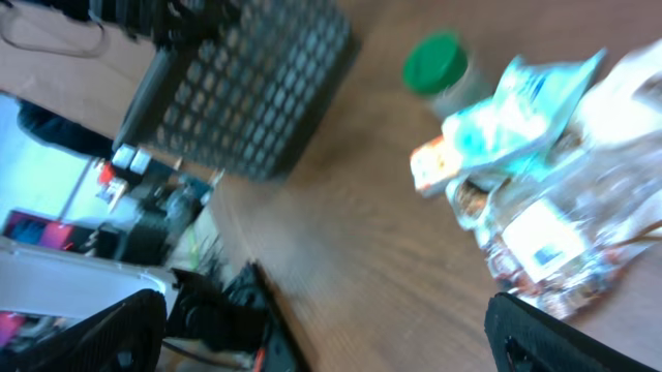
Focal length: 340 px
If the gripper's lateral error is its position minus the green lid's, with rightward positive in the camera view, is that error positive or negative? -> negative
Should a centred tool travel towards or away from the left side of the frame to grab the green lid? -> away from
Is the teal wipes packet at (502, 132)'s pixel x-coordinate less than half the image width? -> no
